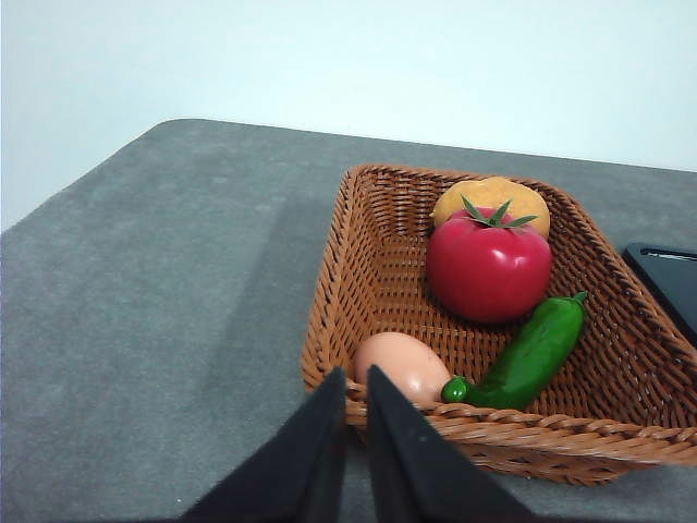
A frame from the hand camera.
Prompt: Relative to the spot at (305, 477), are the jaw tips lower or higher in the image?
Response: In the image, the jaw tips appear higher than the spot at (305, 477).

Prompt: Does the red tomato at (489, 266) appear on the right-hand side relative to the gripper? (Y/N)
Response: Y.

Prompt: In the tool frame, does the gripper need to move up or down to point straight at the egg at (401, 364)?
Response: In the gripper's own frame, the vertical direction toward the egg at (401, 364) is down.

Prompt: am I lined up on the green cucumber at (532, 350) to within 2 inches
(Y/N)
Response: N.

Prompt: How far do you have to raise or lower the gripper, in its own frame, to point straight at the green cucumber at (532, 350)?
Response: The up/down offset of the green cucumber at (532, 350) from the tool axis, in the gripper frame, is 7.5 centimeters down.

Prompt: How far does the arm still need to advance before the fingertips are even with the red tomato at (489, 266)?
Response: 18.5 centimeters forward.

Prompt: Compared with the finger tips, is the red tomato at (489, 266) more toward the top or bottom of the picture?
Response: The red tomato at (489, 266) is closer to the top edge than the finger tips.

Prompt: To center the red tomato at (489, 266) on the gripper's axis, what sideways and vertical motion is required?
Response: The sideways and vertical offset from the gripper's axis to the red tomato at (489, 266) is 8.2 centimeters to the right and 4.0 centimeters down.

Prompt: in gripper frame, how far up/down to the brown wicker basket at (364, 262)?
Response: For the arm to point straight at the brown wicker basket at (364, 262), its up/down shift in the gripper's frame is 5.2 centimeters down.

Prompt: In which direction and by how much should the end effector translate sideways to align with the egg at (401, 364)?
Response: 2.1 centimeters to the right to line up with the egg at (401, 364).

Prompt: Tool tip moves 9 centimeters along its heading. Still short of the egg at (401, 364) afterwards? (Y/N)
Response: Y.

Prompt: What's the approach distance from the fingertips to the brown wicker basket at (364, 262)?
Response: The brown wicker basket at (364, 262) is 22.3 centimeters ahead.

